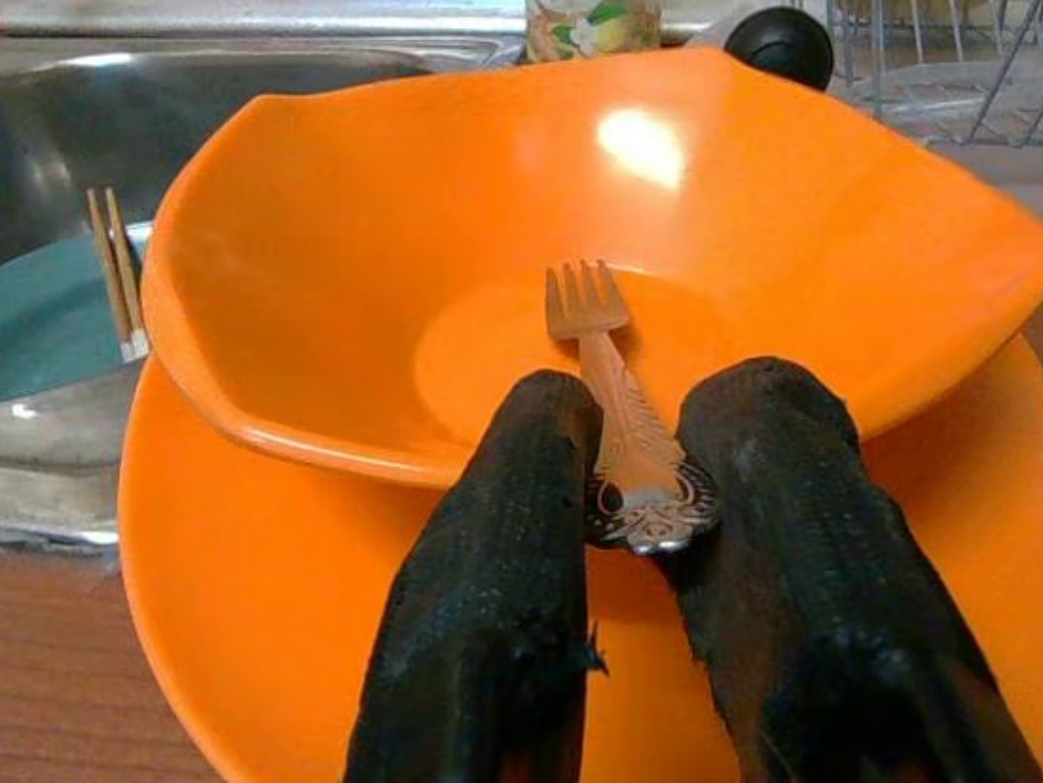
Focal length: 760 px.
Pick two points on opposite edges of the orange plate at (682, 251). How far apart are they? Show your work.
Actual size ≈ 18.1 cm
Endpoints: (147, 316), (1022, 211)
Apparent size = √((1022 − 147)² + (316 − 211)²) = 881 px
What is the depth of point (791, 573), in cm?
6.2
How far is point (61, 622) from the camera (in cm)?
16.3
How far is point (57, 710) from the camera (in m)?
0.147
